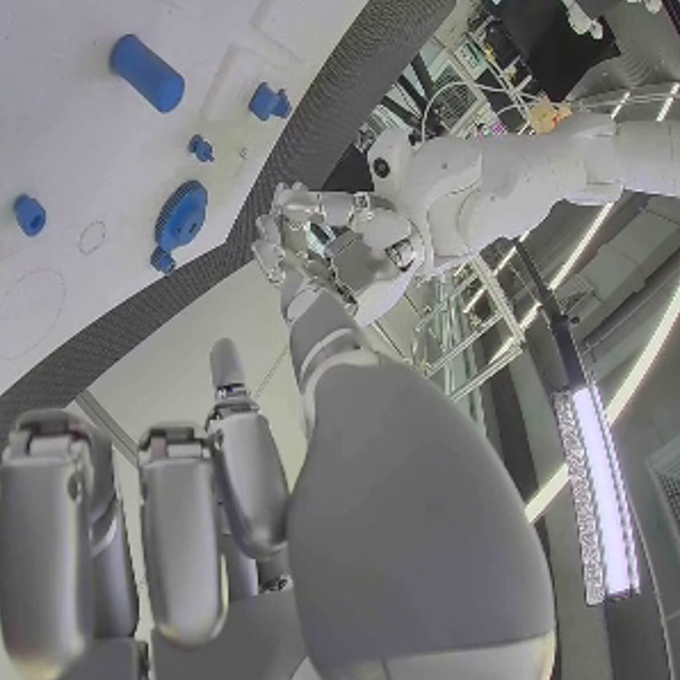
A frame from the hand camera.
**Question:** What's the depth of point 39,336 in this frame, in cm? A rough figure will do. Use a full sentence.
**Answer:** Point 39,336 sits 16 cm from the camera.

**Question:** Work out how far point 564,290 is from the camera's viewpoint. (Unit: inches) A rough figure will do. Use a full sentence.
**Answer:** Point 564,290 has a depth from the camera of 125 in.

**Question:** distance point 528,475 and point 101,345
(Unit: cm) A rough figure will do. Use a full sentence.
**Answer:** The distance from point 528,475 to point 101,345 is 246 cm.

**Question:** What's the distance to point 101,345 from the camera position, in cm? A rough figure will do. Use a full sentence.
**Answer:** The camera is separated from point 101,345 by 27 cm.

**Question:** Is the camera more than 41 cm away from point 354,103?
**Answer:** yes

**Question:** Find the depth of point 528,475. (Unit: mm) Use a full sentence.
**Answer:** Point 528,475 appears at a camera distance of 1924 mm.

